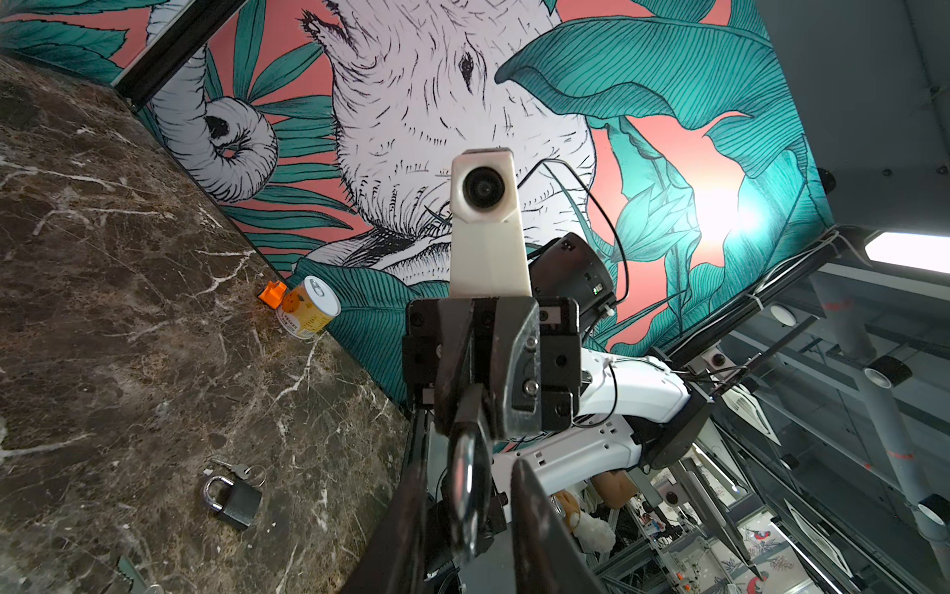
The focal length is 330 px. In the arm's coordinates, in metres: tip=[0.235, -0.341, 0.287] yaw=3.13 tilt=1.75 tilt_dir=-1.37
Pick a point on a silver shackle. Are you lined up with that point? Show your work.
Silver shackle: at (464, 465)
Going straight down, the gripper lands at: (454, 485)
Offset right in the picture ≈ 0.000 m
Offset up in the picture ≈ 0.006 m
Picture right, in the arm's axes = (cos(yaw), sin(yaw)) = (cos(3.13), sin(3.13)) = (-1.000, 0.012)
Picture up, in the arm's axes = (-sin(yaw), cos(yaw)) = (-0.012, -1.000)
Move = offset right × picture right + offset up × picture up = 0.000 × (-1.000, 0.012) + 0.006 × (-0.012, -1.000) = (0.000, -0.006) m
Target = tip + move = (0.235, -0.341) + (0.000, -0.006) = (0.235, -0.347) m
Distance to move = √(0.000² + (-0.006)²) = 0.006 m
Lined up (within 0.02 m)? 0.006 < 0.02, so yes
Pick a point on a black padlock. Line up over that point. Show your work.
Black padlock: at (235, 501)
Going straight down, the gripper lands at: (454, 485)
Offset right in the picture ≈ -0.003 m
Offset up in the picture ≈ 0.181 m, ignoring height (the point only appears below the landing spot because of the viewpoint)
Picture right, in the arm's axes = (cos(yaw), sin(yaw)) = (cos(3.13), sin(3.13)) = (-1.000, 0.012)
Picture up, in the arm's axes = (-sin(yaw), cos(yaw)) = (-0.012, -1.000)
Move = offset right × picture right + offset up × picture up = -0.003 × (-1.000, 0.012) + 0.181 × (-0.012, -1.000) = (0.001, -0.181) m
Target = tip + move = (0.235, -0.341) + (0.001, -0.181) = (0.236, -0.522) m
Distance to move = √(0.001² + (-0.181)²) = 0.181 m
Lined up before moving (within 0.02 m)? 0.181 ≥ 0.02, so no
